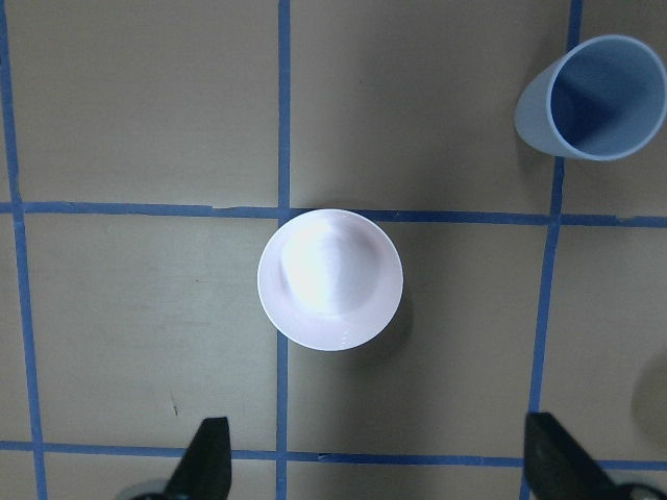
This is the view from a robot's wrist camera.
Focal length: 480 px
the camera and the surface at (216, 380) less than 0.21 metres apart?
no
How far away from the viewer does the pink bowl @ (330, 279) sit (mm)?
436
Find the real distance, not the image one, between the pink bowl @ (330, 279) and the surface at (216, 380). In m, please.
0.148
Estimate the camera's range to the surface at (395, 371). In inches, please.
17.8
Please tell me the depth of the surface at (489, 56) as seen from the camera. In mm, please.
403
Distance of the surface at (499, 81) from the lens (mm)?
407
